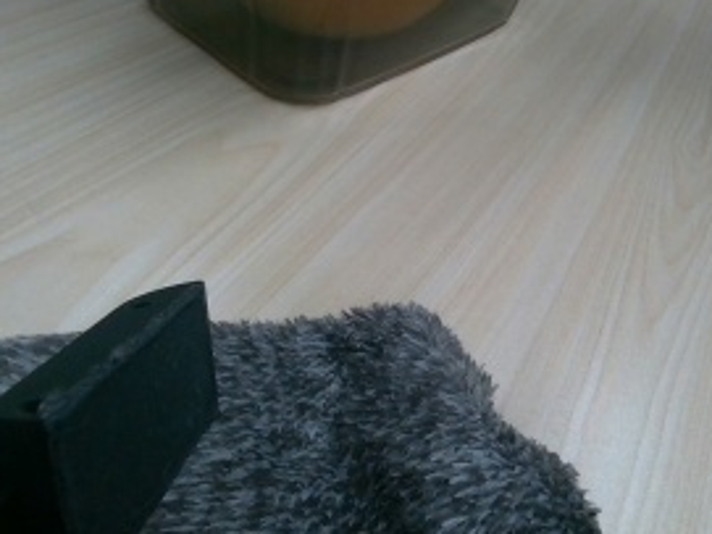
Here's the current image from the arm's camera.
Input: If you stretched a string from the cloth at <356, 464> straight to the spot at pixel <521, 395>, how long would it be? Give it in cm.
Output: about 6.8 cm
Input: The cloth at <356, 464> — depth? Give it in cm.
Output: about 14.0 cm
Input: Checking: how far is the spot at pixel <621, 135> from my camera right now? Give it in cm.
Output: about 29.0 cm
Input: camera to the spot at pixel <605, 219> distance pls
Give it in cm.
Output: about 24.4 cm
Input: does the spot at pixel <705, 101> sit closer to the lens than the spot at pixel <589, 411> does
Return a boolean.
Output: false
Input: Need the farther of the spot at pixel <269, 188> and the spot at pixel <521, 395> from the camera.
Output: the spot at pixel <269, 188>
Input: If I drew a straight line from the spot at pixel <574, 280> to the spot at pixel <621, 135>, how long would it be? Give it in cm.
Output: about 11.8 cm
